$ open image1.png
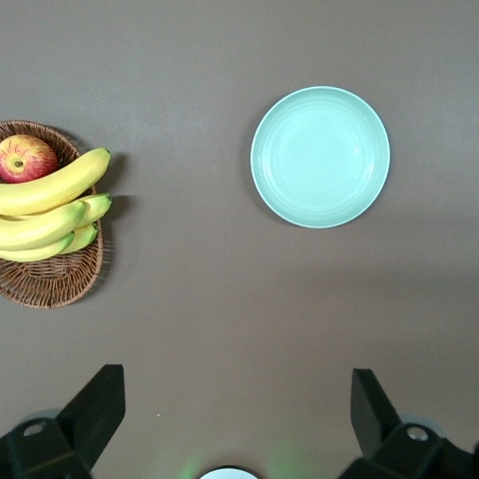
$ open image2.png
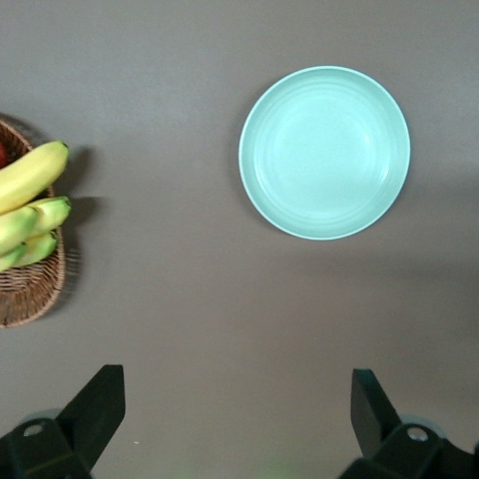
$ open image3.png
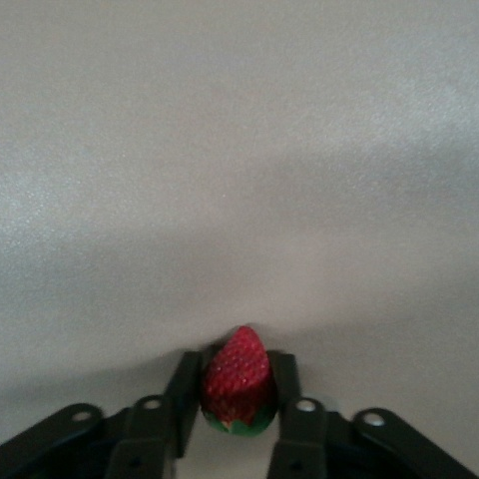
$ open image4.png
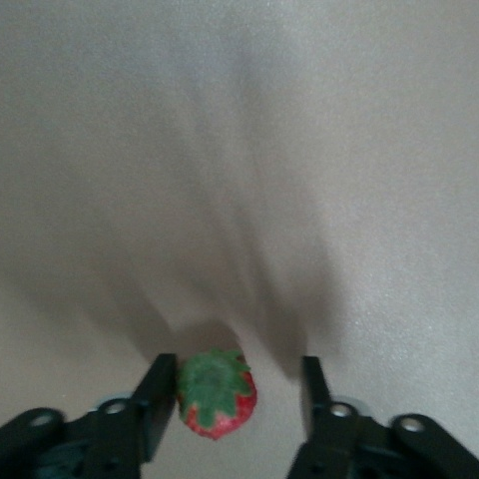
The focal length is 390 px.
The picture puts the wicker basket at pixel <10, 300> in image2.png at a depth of 0.52 m.
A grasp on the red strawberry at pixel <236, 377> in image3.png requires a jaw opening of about 0.03 m.
